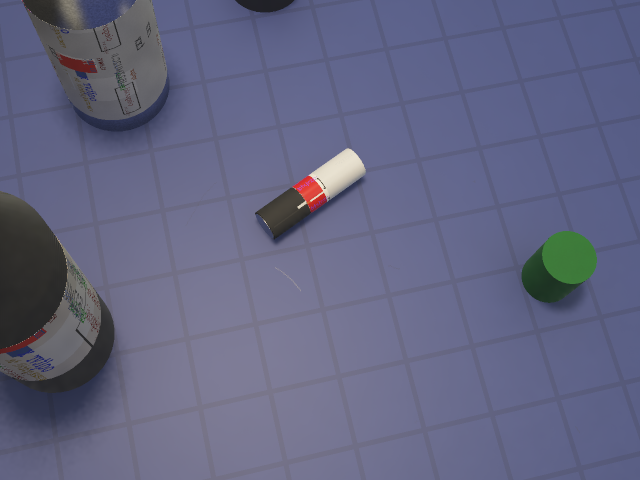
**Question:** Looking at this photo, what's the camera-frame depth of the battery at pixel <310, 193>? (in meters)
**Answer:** 0.480

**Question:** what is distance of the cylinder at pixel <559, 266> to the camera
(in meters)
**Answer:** 0.452

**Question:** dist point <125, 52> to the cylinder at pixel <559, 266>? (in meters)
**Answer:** 0.245

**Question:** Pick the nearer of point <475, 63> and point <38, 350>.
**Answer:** point <38, 350>

